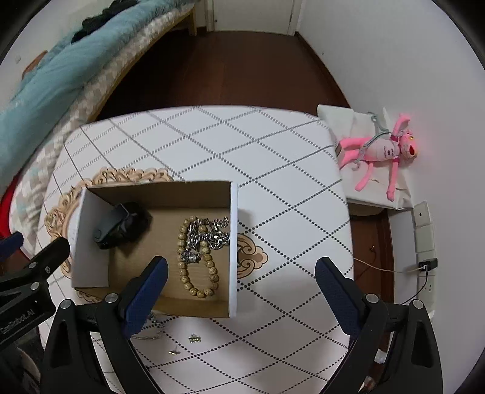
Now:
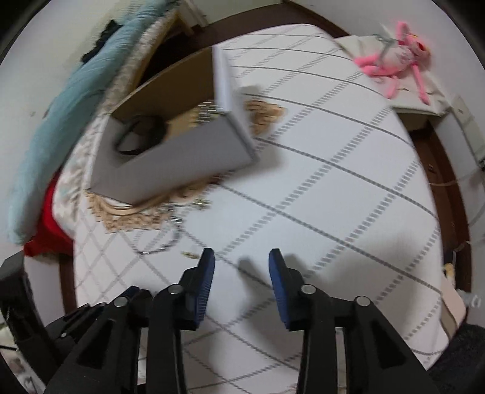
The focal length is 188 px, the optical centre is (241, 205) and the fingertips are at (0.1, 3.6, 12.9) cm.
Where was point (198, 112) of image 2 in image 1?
[187, 229]
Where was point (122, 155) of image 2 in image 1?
[98, 249]
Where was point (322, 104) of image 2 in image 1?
[298, 258]
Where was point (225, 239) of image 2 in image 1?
[202, 348]
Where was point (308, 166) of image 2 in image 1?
[270, 313]
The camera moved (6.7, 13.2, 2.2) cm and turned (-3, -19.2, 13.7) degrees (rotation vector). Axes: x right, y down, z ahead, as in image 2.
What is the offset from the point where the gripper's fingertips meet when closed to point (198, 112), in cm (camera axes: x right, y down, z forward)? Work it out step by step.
Same point in image 1: (187, 229)
Lens distortion: too large to triangulate
Estimated depth ~ 20.4 cm
Right of the camera ~ -5.2 cm
Down from the camera ~ -11.3 cm
From the fingertips = (right, down, depth) - fingertips = (-5.2, -11.3, 20.4) - (0.1, 3.6, 12.9) = (-5.3, -14.9, 7.5) cm
Between the fingers? no
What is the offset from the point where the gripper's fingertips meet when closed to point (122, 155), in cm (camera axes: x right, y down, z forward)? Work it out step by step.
Same point in image 1: (98, 249)
Lens distortion: too large to triangulate
Estimated depth ~ 20.9 cm
Right of the camera ~ -16.0 cm
Down from the camera ~ -6.8 cm
From the fingertips = (right, down, depth) - fingertips = (-16.0, -6.8, 20.9) - (0.1, 3.6, 12.9) = (-16.1, -10.4, 8.0) cm
Between the fingers? no
